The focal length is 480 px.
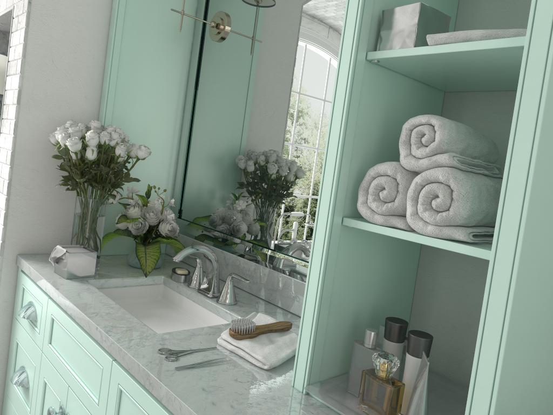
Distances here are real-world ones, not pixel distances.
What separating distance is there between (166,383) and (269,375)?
0.28 metres

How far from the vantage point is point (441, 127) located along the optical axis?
40.9 inches

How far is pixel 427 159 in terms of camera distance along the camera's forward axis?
1.05 m

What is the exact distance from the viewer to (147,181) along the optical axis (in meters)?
2.47

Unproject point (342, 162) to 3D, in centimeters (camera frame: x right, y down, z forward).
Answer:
(16, -6, 118)

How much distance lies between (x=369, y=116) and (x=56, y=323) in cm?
135

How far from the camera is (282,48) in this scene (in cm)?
202

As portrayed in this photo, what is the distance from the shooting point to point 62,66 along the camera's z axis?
2.18 m

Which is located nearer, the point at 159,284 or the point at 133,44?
the point at 159,284

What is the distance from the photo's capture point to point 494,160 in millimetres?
1203

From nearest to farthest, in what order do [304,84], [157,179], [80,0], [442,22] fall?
1. [442,22]
2. [304,84]
3. [80,0]
4. [157,179]

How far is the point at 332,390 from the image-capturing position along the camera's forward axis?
47.1 inches

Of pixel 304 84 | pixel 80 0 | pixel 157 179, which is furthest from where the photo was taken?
pixel 157 179

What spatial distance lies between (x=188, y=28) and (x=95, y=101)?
62 cm

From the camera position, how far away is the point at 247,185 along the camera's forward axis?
2.13 meters

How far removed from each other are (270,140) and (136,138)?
0.77 meters

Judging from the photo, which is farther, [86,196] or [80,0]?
[80,0]

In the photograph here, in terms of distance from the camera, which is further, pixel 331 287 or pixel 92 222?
pixel 92 222

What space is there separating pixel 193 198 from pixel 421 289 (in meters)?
1.33

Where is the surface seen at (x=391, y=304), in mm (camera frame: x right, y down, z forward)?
(338, 344, 1408)

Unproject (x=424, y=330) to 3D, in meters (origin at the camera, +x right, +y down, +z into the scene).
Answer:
(0.45, 0.43, 1.45)

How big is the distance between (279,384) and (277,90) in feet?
3.96

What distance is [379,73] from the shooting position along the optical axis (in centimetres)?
123
